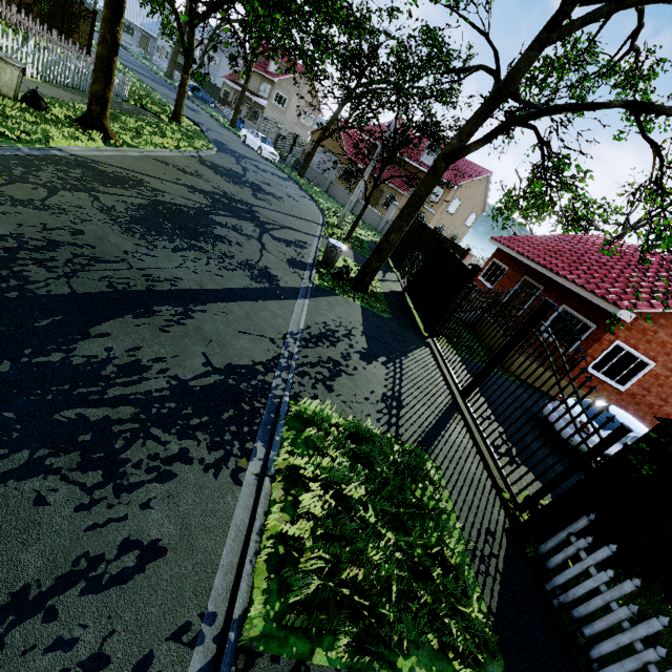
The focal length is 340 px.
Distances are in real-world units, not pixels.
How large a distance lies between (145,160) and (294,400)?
1078 centimetres

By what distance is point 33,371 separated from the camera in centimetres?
350

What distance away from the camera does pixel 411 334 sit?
34.1ft

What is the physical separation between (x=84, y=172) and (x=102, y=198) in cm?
137

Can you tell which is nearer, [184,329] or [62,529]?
[62,529]

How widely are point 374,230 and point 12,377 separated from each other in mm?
25561

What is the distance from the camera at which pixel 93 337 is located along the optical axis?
13.9ft

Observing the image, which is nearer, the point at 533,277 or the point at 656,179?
the point at 656,179

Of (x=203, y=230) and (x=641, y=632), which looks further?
(x=203, y=230)

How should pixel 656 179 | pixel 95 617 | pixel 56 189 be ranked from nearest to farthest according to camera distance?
pixel 95 617, pixel 56 189, pixel 656 179

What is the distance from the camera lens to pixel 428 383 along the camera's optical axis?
8094mm

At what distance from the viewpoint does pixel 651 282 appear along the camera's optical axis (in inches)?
488

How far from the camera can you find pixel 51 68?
12156 millimetres

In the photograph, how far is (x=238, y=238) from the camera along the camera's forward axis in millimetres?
9758

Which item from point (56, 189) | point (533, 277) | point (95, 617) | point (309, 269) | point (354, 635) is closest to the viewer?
point (95, 617)

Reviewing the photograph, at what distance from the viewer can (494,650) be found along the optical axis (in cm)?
351

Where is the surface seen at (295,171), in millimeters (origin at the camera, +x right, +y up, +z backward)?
(-3771, 15329, -31344)

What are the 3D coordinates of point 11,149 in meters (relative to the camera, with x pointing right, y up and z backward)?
(-6.89, 3.95, -7.13)

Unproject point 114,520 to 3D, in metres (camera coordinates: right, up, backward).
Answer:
(-1.87, -1.56, -2.84)

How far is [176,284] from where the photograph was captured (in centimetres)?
620

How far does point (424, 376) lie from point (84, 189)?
881 centimetres

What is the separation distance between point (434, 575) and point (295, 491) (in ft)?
6.14

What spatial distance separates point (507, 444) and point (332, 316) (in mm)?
5015
